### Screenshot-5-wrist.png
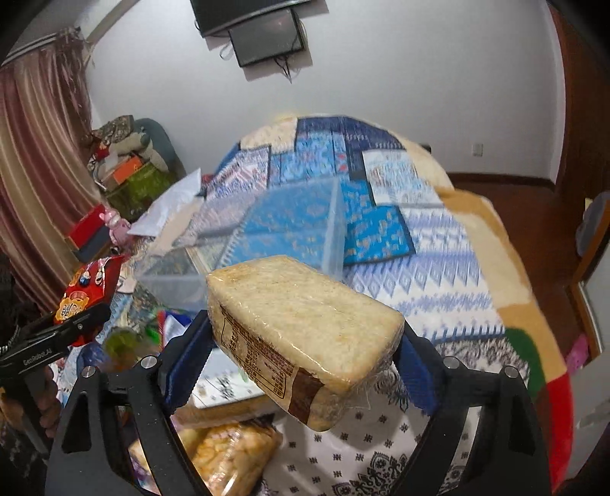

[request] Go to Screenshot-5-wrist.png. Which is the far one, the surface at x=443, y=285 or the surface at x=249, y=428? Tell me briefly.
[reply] My answer is the surface at x=443, y=285.
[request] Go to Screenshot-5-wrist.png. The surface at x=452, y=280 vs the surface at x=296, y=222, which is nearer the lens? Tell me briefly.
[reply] That's the surface at x=452, y=280.
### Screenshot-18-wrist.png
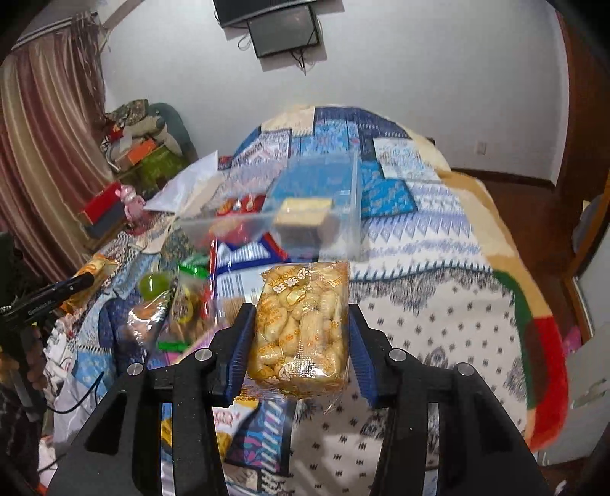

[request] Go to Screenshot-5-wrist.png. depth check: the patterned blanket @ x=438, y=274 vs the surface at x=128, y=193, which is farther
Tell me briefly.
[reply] My answer is the surface at x=128, y=193.
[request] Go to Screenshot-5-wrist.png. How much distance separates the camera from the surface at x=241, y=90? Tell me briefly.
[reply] It's about 118.2cm away.
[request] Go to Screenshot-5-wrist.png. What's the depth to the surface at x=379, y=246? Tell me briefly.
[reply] The camera is 27.4cm from the surface at x=379, y=246.
